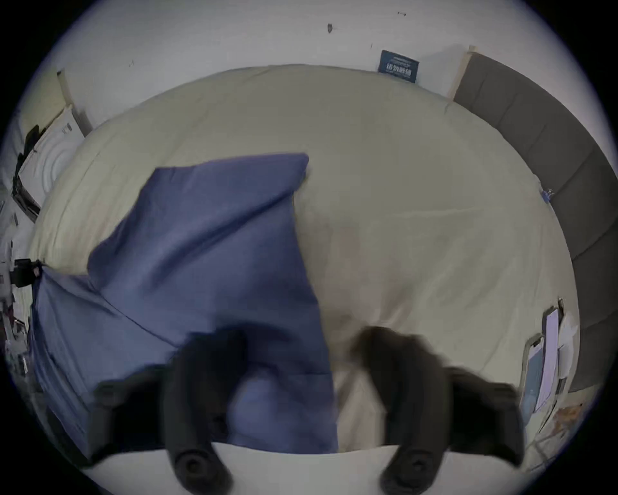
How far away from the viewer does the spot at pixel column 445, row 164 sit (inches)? Maybe 6.5 inches.
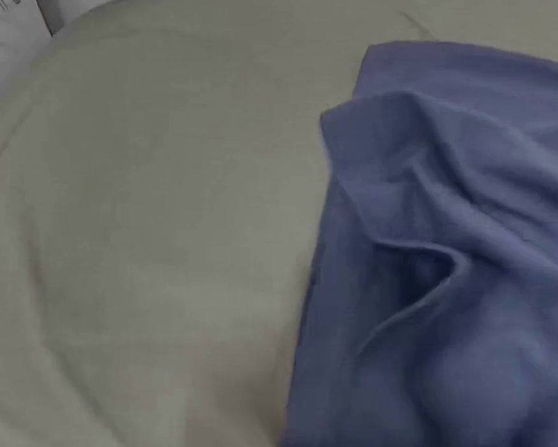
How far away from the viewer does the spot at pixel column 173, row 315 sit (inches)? Maybe 5.7 inches.
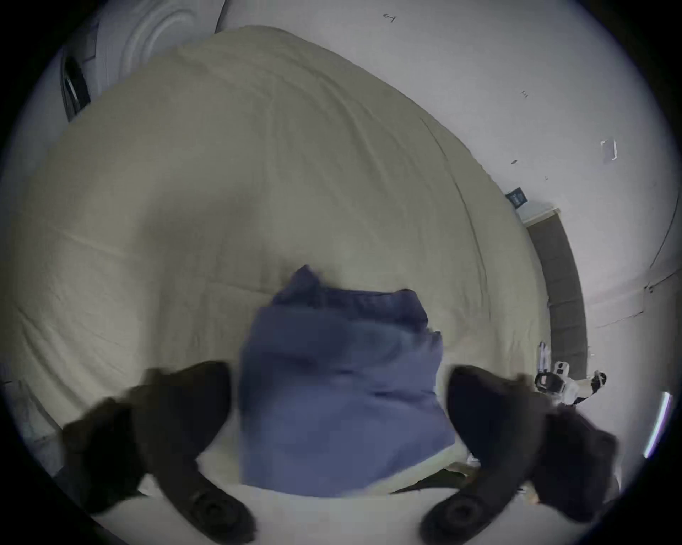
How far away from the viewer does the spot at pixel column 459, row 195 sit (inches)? Maybe 17.0 inches.
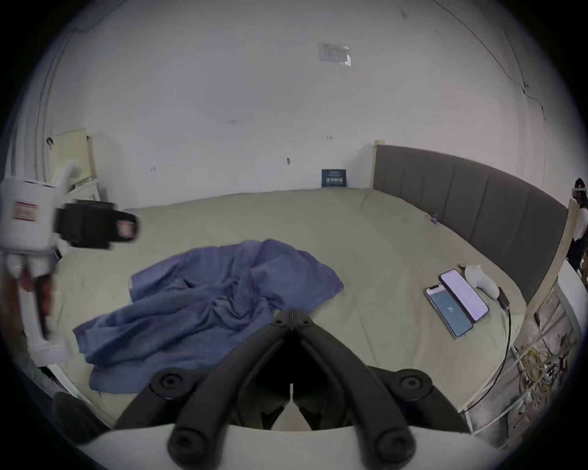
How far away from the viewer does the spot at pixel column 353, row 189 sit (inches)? Maybe 40.3 inches.
